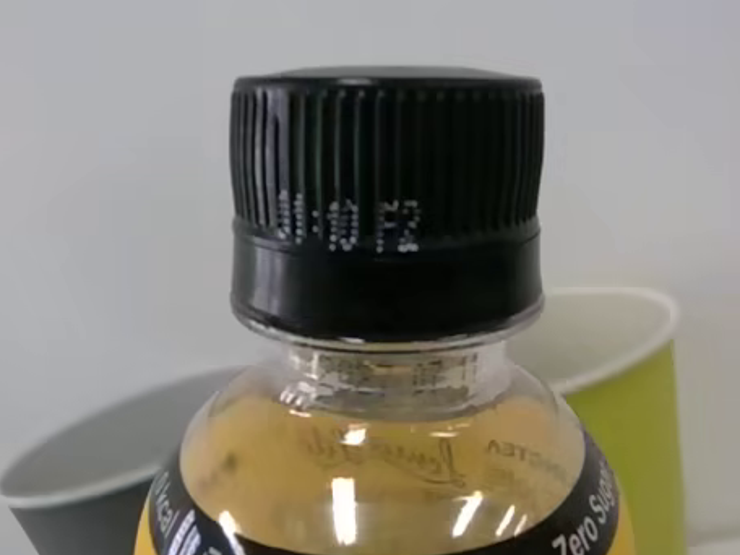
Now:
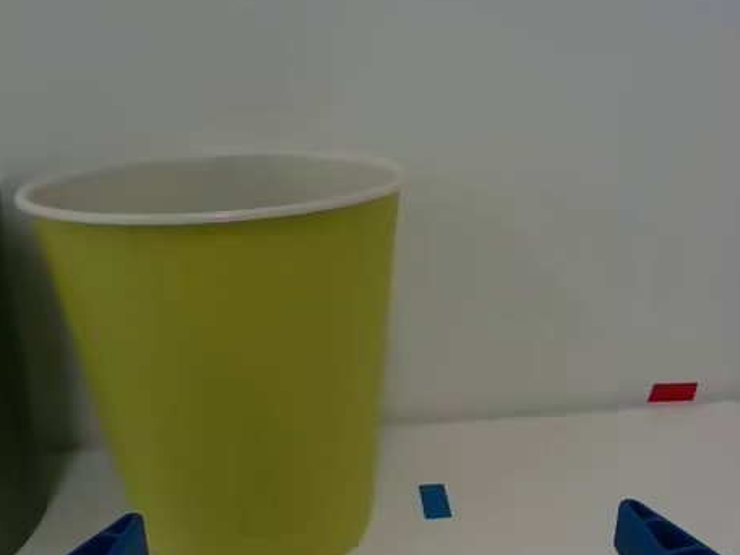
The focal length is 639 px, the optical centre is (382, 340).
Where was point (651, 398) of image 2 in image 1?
out of view
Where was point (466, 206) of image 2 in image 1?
[736, 319]
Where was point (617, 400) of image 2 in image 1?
out of view
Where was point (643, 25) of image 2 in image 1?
out of view
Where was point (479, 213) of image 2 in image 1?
out of view
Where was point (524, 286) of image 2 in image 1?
out of view
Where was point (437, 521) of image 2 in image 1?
out of view
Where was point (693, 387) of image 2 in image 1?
out of view
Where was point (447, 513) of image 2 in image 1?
out of view
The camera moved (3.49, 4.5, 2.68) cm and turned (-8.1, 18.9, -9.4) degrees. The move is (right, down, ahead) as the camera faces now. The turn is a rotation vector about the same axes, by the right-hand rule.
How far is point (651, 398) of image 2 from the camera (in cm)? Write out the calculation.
Same point in image 1: out of view, so can't triangulate
Depth by eye ≈ 57.6 cm
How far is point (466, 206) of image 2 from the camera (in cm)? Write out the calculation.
Same point in image 1: (736, 319)
Lens distortion: small
With the camera's turn undone = (736, 319) rotated by (8.1, -18.9, 9.4) degrees = (504, 271)
Disparity in y = 271 − 206 = 65 px
Pixels from centre = 271 − 340 = -69 px
Depth = (focal length × move down − pixels from centre × move ahead) ÷ disparity = (639 × 4.5 − (-69) × 2.68) ÷ 65 = (2875.5 − (-184.92)) ÷ 65 = 3060.42 ÷ 65 = 47.1 cm
